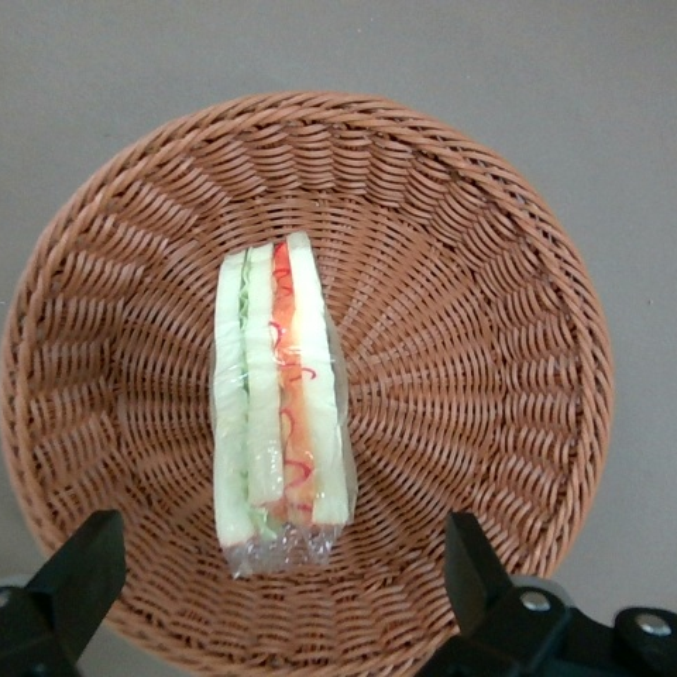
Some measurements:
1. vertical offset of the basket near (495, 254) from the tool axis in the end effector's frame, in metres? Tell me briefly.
Shift 0.079 metres up.
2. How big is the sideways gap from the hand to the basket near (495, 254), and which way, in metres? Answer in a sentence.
The left/right gap between the gripper fingers and the basket near (495, 254) measures 0.098 metres to the right.
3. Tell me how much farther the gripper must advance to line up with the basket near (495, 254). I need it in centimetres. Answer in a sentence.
In the pointing direction, the distance still to close between the jaws and the basket near (495, 254) is 13.1 centimetres.
